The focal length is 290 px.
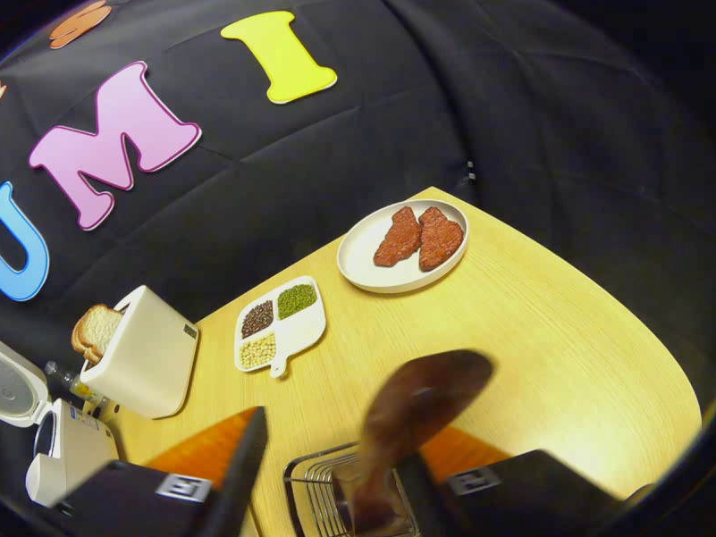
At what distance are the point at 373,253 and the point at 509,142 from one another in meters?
0.504

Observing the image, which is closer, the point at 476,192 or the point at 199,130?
the point at 199,130

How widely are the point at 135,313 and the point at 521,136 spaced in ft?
2.909

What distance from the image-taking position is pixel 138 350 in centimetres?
31.6

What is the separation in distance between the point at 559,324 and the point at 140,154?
74.8 cm

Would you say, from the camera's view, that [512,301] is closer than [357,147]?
Yes

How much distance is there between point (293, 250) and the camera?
2.173ft

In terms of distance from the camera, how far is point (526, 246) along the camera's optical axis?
33.1cm

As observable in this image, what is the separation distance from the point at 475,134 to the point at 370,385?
71.9 cm

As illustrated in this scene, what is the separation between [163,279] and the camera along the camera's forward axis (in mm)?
557

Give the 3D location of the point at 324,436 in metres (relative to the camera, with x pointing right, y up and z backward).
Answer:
(-0.029, -0.197, -0.249)

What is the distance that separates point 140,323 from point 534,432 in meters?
0.535

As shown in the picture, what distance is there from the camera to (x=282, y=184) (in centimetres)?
58.0

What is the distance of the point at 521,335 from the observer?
0.251 m

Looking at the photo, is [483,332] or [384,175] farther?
[384,175]

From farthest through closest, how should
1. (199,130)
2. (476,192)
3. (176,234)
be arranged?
(476,192) → (176,234) → (199,130)

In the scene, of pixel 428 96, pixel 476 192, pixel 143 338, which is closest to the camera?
pixel 143 338

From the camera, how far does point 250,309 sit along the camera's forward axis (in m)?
0.465

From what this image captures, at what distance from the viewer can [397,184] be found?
68.9 centimetres

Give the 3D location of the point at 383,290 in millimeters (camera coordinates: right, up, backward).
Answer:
(33, -32, -362)

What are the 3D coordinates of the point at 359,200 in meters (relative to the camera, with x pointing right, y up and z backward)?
(0.007, 0.184, -0.669)

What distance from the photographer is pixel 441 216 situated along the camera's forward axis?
0.416m

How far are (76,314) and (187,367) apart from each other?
18.78 inches
